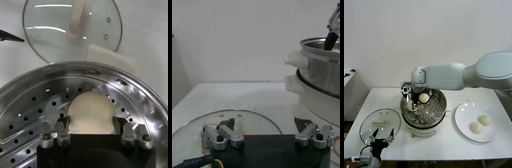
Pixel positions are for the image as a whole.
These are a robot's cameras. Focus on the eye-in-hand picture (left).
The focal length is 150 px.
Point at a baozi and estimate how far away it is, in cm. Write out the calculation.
Location: (92, 112)
Endpoints: (68, 112), (114, 112)
Size in the image = 114 - 68 = 46 px
Real size ~ 7.1 cm
Depth = focal length * real size / size in the image = 150 * 7.1 / 46 = 23.2 cm
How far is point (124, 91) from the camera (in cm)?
24.8
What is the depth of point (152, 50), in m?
0.46
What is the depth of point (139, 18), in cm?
46.7
